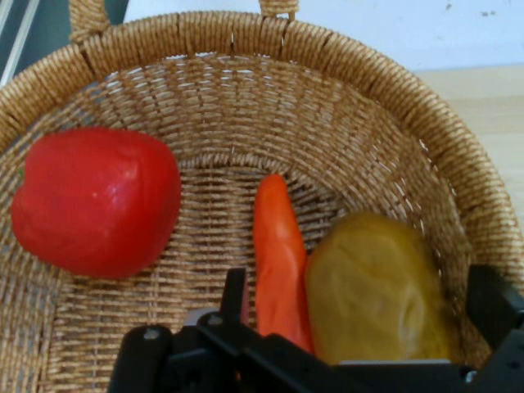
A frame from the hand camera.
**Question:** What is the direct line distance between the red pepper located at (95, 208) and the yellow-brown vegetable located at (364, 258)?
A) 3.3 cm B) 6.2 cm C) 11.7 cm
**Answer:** C

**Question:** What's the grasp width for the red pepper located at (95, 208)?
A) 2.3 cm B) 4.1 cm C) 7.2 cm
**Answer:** C

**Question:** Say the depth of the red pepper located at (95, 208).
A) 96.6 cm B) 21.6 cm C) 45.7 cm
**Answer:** B

